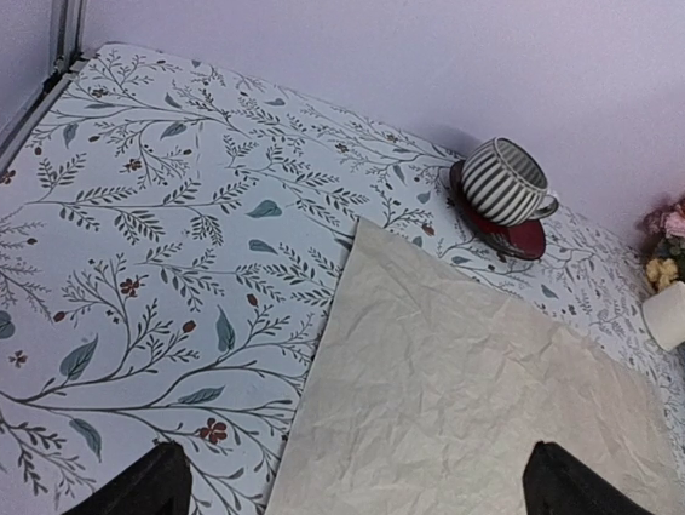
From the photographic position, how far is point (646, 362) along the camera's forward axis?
0.491 m

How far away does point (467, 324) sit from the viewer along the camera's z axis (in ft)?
1.182

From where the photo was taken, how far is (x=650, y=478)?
0.344 meters

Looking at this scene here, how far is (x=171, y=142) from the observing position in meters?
0.330

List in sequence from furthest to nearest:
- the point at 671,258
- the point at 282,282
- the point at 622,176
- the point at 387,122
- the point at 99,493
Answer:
the point at 671,258, the point at 622,176, the point at 387,122, the point at 282,282, the point at 99,493

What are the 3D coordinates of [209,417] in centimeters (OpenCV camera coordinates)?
(-7.8, 9.3, 22.0)

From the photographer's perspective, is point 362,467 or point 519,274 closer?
point 362,467

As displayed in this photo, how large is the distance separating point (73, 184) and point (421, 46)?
1.261 ft

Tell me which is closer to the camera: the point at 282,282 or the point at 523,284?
the point at 282,282

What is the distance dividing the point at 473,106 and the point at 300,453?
1.493ft

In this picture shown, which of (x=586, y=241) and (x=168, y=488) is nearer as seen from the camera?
(x=168, y=488)

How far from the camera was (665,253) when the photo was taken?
2.207ft

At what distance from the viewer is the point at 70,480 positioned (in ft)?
0.531

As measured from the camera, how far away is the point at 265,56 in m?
0.426

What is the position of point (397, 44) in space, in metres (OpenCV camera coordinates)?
(0.061, -0.242, 0.424)

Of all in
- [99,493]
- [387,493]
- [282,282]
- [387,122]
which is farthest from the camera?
[387,122]

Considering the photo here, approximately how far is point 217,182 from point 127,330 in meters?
0.149

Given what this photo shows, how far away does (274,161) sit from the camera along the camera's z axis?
1.225ft

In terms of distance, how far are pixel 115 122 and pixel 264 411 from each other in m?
0.273

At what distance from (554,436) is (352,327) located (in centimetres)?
22.1

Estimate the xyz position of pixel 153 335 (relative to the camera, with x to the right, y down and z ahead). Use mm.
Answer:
(-117, 47, 233)

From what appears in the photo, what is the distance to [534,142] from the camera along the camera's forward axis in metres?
0.540

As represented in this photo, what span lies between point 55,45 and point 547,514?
54.5 centimetres
